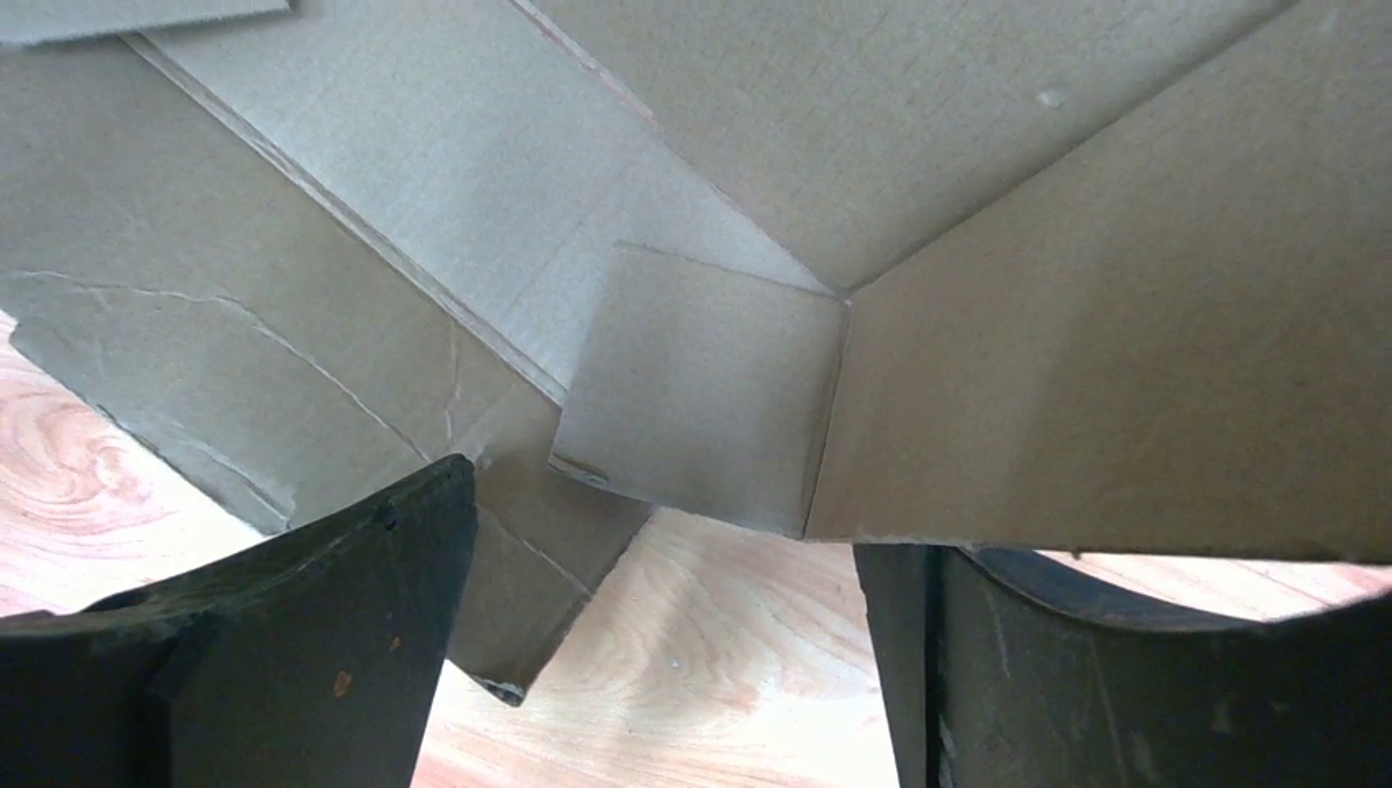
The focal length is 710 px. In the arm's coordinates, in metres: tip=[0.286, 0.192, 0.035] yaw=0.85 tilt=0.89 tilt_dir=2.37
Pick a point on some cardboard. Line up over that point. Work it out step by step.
Cardboard: pixel (210, 311)
Where the gripper would land: (660, 472)
Offset right in the picture ~ -0.102 m
Offset up in the picture ~ 0.037 m
Picture right, in the arm's axes = (cos(yaw), sin(yaw)) = (cos(0.85), sin(0.85)) = (0.660, 0.751)
Picture up, in the arm's axes = (-sin(yaw), cos(yaw)) = (-0.751, 0.660)
Move = offset right * picture right + offset up * picture up = -0.102 * (0.660, 0.751) + 0.037 * (-0.751, 0.660) = (-0.095, -0.052) m
Goal = tip + move = (0.286, 0.192) + (-0.095, -0.052) = (0.191, 0.140) m
Length of the move = sqrt((-0.095)**2 + (-0.052)**2) = 0.108 m
Lined up before moving (within 0.02 m)? 0.108 >= 0.02, so no
